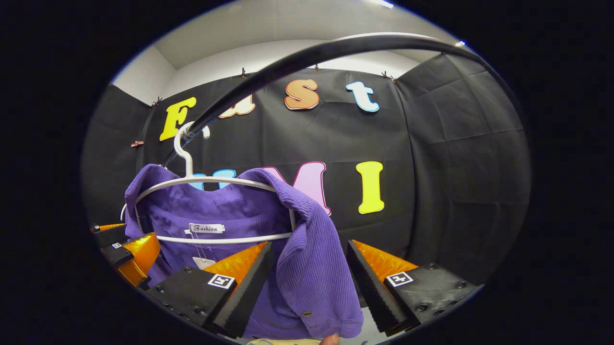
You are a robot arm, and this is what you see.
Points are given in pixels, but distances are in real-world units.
Prompt: Between pixel (x=360, y=206) and pixel (x=287, y=217), what's the distance? No need to be exact.
Response: 589 mm

Prompt: Depth reading at pixel (x=316, y=157)? No need to be exact.
Response: 704 mm

Prompt: What's the depth of pixel (x=324, y=173) in this frame? No need to be exact.
Response: 695 mm

Prompt: What's the camera's distance to pixel (x=360, y=206)? No need to be exact.
Response: 699 mm

